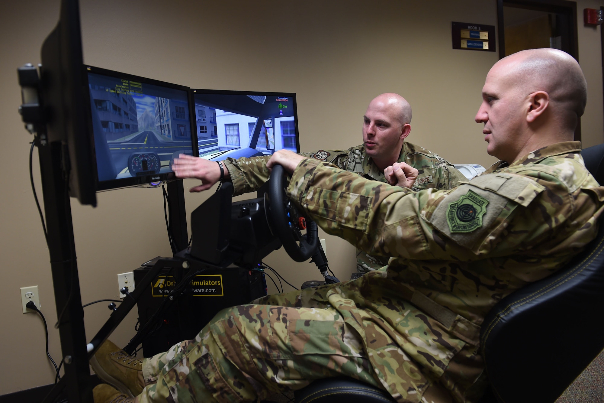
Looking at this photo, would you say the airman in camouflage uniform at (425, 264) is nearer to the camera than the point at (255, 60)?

yes

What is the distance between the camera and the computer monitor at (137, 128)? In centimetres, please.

138.5

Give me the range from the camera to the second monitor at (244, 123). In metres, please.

2.073

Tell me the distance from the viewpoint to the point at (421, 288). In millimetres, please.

1254

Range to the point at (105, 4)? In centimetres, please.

209.5

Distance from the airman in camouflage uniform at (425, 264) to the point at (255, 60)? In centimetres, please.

169.6

